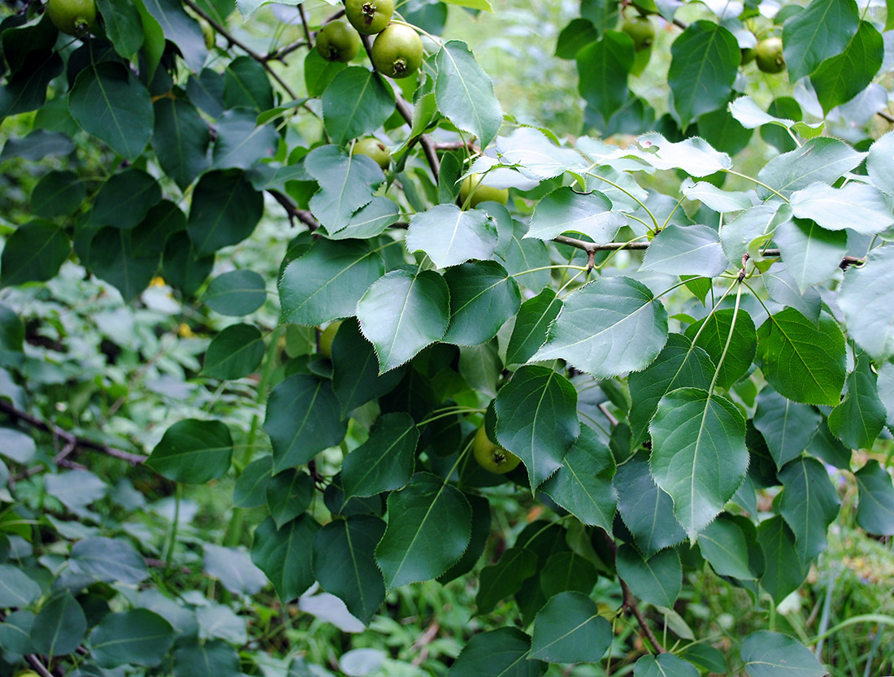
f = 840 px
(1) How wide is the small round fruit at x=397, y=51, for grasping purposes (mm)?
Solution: approximately 31 mm
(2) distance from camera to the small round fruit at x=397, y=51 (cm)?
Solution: approximately 47.8 cm
